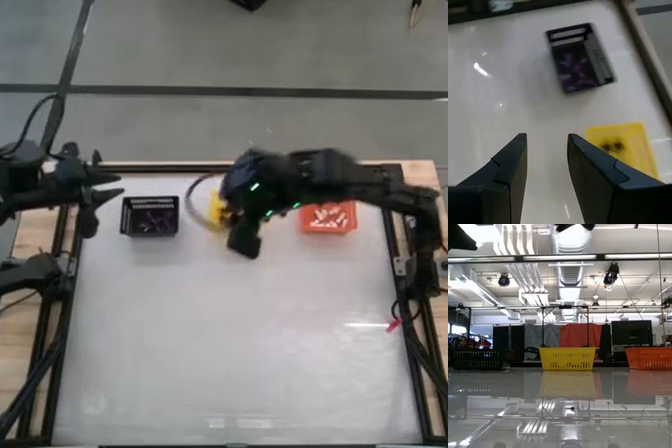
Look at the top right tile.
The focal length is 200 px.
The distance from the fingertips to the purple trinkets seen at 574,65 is 401 mm.
